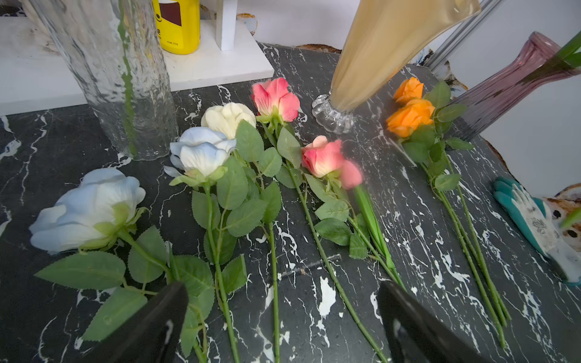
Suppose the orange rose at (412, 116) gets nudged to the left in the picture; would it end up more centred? Yes
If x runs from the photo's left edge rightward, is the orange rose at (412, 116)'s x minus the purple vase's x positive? No
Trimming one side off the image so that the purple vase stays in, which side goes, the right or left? Left
